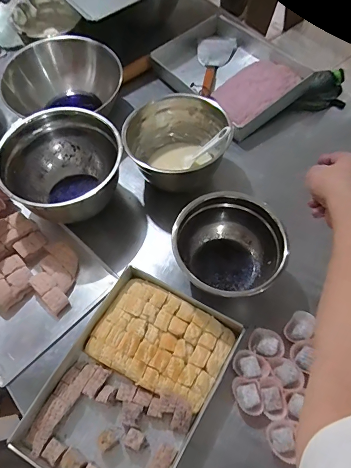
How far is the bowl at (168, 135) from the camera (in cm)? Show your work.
Edge pixels: (121, 138), (232, 138)
True size ≈ 21.2 cm
Apparent size = 232 − 121 = 111 px
Focal length ≈ 350 px
Depth = focal length × true size ÷ apparent size = 350 × 21.2 ÷ 111 = 66.8 cm
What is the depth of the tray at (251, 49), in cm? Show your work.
Edge pixels: (185, 31), (282, 110)
True size ≈ 28.6 cm
Apparent size = √((282 − 185)² + (110 − 31)²) = 125 px
Depth = focal length × true size ÷ apparent size = 350 × 28.6 ÷ 125 = 80.1 cm
